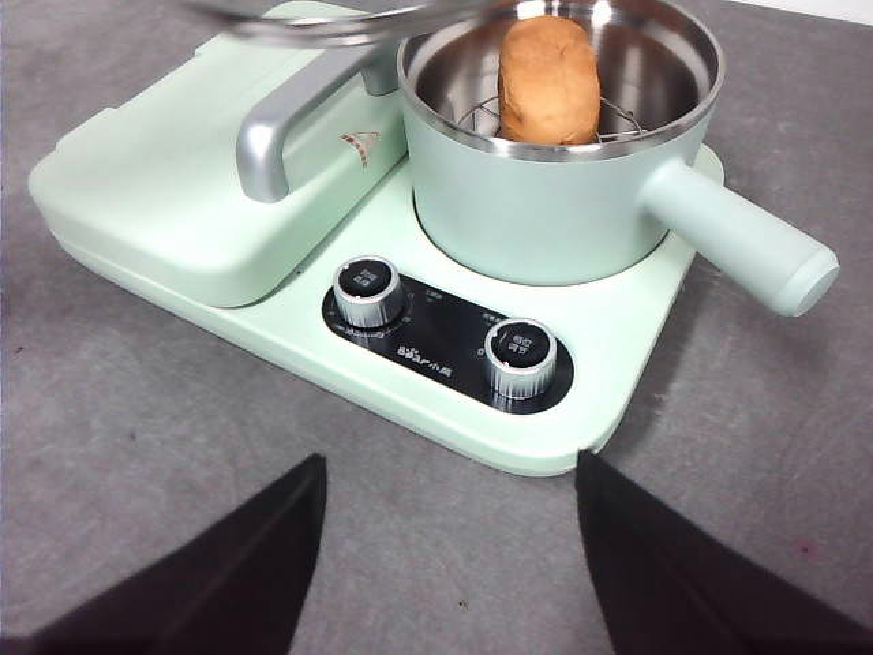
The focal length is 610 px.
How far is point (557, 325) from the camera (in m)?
0.308
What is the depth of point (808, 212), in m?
0.430
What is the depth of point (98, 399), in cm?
35.8
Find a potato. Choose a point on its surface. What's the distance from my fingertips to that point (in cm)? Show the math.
Where the fingertips would meet: at (452, 473), depth ≈ 12.3 cm
Potato: at (549, 78), depth ≈ 30.4 cm
Ahead = object depth − fingertip depth = 30.4 − 12.3 = 18.1 cm
Right of the fingertips ≈ 4.9 cm
Down from the fingertips ≈ -15.1 cm
Straight-line distance = √(ahead² + right² + down²) = √(18.1² + 4.9² + (-15.1)²) = 24.1 cm
